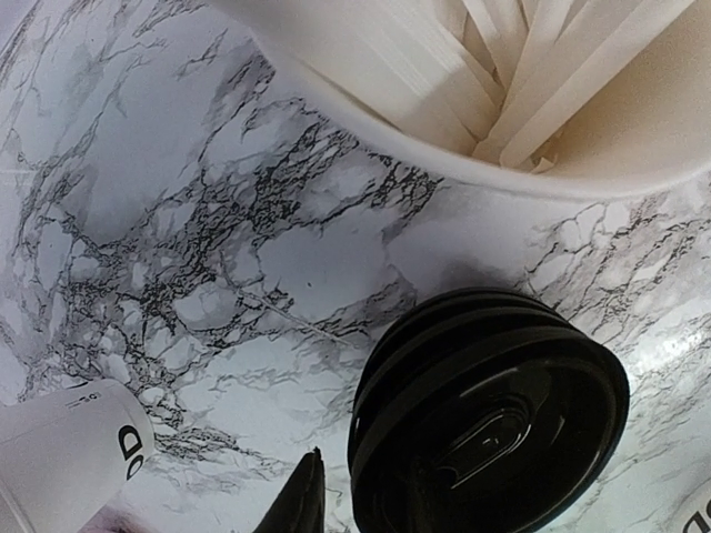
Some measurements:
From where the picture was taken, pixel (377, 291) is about 155 millimeters away.
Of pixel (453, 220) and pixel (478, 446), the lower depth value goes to pixel (478, 446).
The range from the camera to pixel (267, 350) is 169 millimeters.
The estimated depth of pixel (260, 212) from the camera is 162 millimeters.
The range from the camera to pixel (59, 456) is 126 millimeters.
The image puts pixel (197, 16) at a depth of 156 millimeters.
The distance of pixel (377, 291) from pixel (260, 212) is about 62 millimeters.
